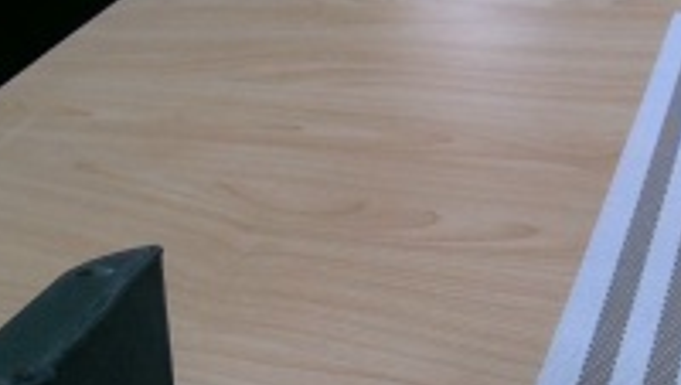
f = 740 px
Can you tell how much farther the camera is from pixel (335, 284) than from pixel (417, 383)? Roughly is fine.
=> 0.06m
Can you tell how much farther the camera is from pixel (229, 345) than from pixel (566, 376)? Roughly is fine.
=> 0.06m
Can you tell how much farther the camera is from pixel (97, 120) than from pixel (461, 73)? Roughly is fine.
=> 0.07m
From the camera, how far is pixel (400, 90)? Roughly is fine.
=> 0.47m
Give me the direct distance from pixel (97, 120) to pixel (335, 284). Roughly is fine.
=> 0.27m
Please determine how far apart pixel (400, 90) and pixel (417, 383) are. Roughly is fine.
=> 0.23m
